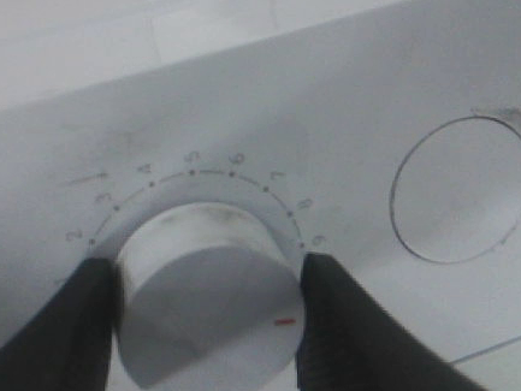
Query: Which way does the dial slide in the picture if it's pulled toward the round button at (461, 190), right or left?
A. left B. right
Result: B.
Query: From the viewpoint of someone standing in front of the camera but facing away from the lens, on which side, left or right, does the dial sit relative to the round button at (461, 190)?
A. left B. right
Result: A.
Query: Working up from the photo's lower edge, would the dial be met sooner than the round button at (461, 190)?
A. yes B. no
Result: A.
